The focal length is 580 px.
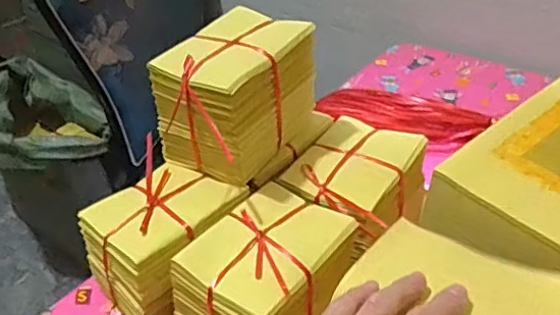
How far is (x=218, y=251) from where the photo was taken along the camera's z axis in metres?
0.560

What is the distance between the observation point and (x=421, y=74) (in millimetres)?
1082

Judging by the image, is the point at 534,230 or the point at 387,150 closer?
the point at 534,230

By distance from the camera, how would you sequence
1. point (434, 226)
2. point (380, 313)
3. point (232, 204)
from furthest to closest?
point (232, 204)
point (434, 226)
point (380, 313)

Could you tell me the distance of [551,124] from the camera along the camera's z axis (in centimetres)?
49.7

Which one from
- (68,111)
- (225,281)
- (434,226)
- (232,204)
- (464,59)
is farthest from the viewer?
(68,111)

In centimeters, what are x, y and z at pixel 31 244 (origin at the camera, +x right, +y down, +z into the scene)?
(-77.8, 27.1, 176.1)

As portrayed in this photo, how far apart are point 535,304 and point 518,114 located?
0.201 meters

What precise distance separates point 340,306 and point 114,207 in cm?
38.6

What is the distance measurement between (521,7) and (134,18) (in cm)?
80.9

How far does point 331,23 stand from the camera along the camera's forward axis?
4.238 ft

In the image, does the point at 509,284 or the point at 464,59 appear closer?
the point at 509,284

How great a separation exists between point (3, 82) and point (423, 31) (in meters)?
1.152

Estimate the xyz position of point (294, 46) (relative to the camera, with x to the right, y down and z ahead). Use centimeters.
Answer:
(1.6, -12.4, 64.3)

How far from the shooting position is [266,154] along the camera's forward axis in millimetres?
663

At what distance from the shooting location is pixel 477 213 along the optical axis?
0.430m

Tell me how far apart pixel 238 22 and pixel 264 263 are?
30.1 centimetres

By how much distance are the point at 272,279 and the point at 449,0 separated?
2.903 ft

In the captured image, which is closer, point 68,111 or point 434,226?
point 434,226

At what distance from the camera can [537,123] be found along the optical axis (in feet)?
1.630

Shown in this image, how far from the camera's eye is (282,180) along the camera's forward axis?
0.659 m

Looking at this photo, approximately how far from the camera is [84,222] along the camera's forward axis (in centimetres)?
62.4

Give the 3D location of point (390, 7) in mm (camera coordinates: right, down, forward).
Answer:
(238, -323, 1256)
